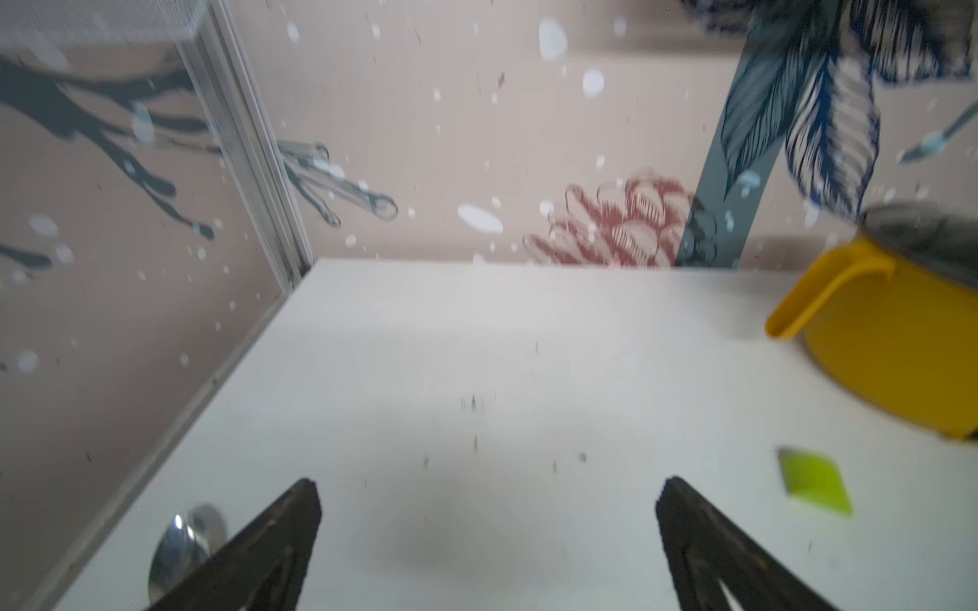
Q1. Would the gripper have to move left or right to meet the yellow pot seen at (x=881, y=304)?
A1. The lateral correction needed for the yellow pot seen at (x=881, y=304) is to the right.

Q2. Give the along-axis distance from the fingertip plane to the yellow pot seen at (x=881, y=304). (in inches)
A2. Along where the gripper points, the separation between its tips and the yellow pot seen at (x=881, y=304) is 7.0 inches.

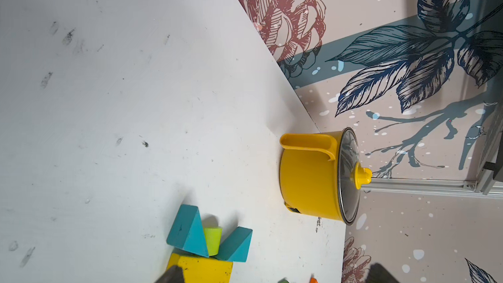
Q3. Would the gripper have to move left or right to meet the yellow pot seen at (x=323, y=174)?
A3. The lateral correction needed for the yellow pot seen at (x=323, y=174) is to the right.

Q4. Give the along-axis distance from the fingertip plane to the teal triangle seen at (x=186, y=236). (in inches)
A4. Along where the gripper points, the separation between its tips and the teal triangle seen at (x=186, y=236) is 4.1 inches.

